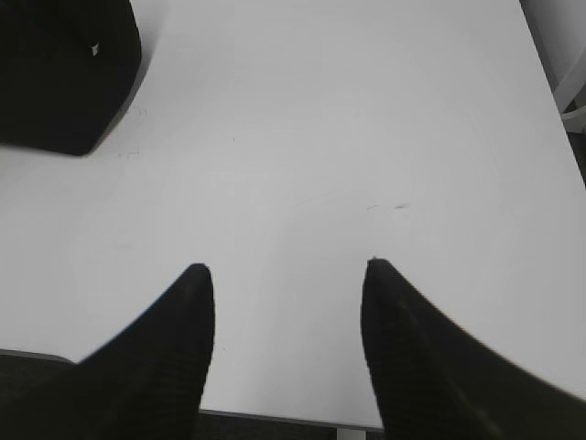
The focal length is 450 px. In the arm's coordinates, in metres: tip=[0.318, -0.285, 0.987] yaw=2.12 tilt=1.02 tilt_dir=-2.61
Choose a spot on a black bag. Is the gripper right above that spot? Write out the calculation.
Black bag: at (70, 52)
Going straight down, the gripper lands at: (275, 418)
Offset right in the image ~ -0.155 m
Offset up in the image ~ 0.235 m
Image right, in the arm's axes = (cos(yaw), sin(yaw)) = (cos(2.12), sin(2.12)) = (-0.522, 0.853)
Image up, in the arm's axes = (-sin(yaw), cos(yaw)) = (-0.853, -0.522)
Move = offset right * image right + offset up * image up = -0.155 * (-0.522, 0.853) + 0.235 * (-0.853, -0.522) = (-0.120, -0.255) m
New position = tip + move = (0.318, -0.285) + (-0.120, -0.255) = (0.198, -0.540) m
Distance to move = sqrt((-0.120)**2 + (-0.255)**2) = 0.282 m
Lined up (within 0.02 m)? 0.282 >= 0.02, so no
